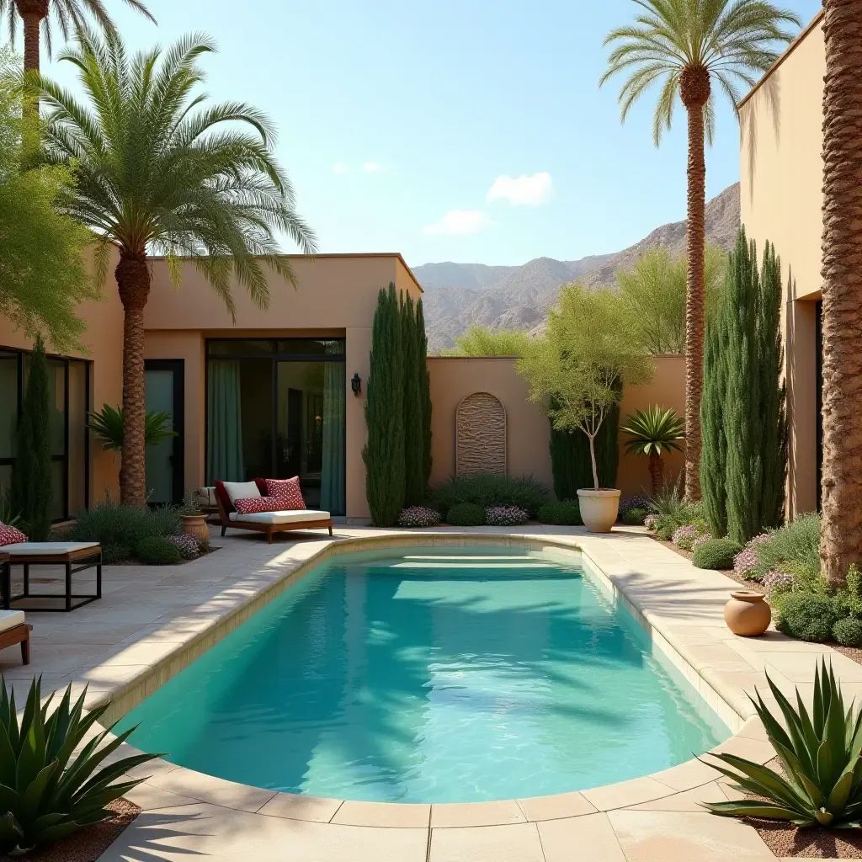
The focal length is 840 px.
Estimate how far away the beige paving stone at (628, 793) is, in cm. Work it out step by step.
Endpoints: (580, 792), (675, 792)
Physical span ≈ 40.1 cm
Apparent span = 675 - 580 = 95 px
Distance = focal length * physical span / apparent span = 840 * 40.1 / 95 = 354.6 cm
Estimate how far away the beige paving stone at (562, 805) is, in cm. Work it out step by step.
Endpoints: (523, 811), (590, 802)
Physical span ≈ 27.6 cm
Apparent span = sqrt((590 - 523)^2 + (811 - 802)^2) = 68 px
Distance = focal length * physical span / apparent span = 840 * 27.6 / 68 = 340.9 cm
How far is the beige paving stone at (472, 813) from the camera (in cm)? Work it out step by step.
Endpoints: (430, 817), (522, 812)
Physical span ≈ 36.9 cm
Apparent span = sqrt((522 - 430)^2 + (817 - 812)^2) = 92 px
Distance = focal length * physical span / apparent span = 840 * 36.9 / 92 = 336.9 cm
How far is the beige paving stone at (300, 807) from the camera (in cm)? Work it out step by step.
Endpoints: (257, 813), (342, 802)
Physical span ≈ 34.7 cm
Apparent span = sqrt((342 - 257)^2 + (813 - 802)^2) = 86 px
Distance = focal length * physical span / apparent span = 840 * 34.7 / 86 = 338.9 cm
